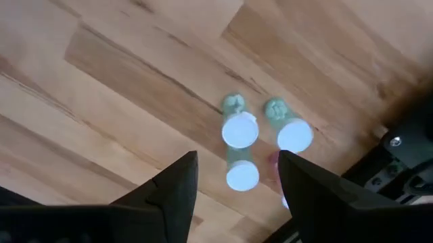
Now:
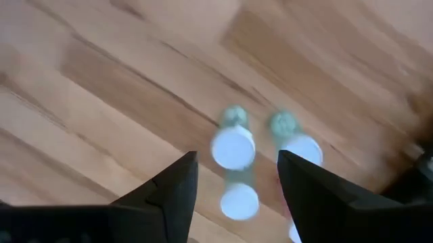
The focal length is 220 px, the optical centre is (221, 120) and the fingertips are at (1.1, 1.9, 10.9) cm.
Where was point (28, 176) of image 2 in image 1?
[31, 162]
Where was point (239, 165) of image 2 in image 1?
[246, 144]
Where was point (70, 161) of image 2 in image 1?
[75, 146]
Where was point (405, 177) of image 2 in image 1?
[372, 153]
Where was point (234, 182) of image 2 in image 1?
[239, 159]
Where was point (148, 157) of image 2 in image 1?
[153, 142]
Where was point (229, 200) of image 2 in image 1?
[234, 174]
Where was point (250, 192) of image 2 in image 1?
[252, 167]
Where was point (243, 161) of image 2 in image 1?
[249, 141]
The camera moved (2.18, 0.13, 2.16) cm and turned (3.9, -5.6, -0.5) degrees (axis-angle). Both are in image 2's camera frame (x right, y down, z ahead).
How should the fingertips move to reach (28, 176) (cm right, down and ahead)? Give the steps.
Same point in image 1: (31, 162)
Lens distortion: small
Corrected for the turn = (31, 162) rotated by (-3.9, 5.6, 0.5) degrees = (63, 173)
Parallax in x = 63 − 28 = 35 px
Pixels from centre = 63 − 221 = -158 px
Depth = (focal length × move right − pixels from centre × move ahead) / parallax = (220 × 2.18 − (-158) × 2.16) / 35 = (479.6 − (-341.28)) / 35 = 820.88 / 35 = 23.5 cm
Right of the camera ≈ -21.0 cm
Down from the camera ≈ 6.1 cm
Offset = (right, down, depth) − fingertips = (-21.0, 6.1, 23.5) − (1.1, 1.9, 10.9) = (-22.1, 4.2, 12.6) cm
Between the fingers? no
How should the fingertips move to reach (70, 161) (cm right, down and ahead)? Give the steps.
Same point in image 1: (75, 146)
Lens distortion: small
Corrected for the turn = (75, 146) rotated by (-3.9, 5.6, 0.5) degrees = (103, 158)
Parallax in x = 103 − 70 = 33 px
Pixels from centre = 103 − 221 = -118 px
Depth = (focal length × move right − pixels from centre × move ahead) / parallax = (220 × 2.18 − (-118) × 2.16) / 33 = (479.6 − (-254.88)) / 33 = 734.48 / 33 = 22.3 cm
Right of the camera ≈ -15.5 cm
Down from the camera ≈ 4.2 cm
Offset = (right, down, depth) − fingertips = (-15.5, 4.2, 22.3) − (1.1, 1.9, 10.9) = (-16.6, 2.3, 11.4) cm
Between the fingers? no
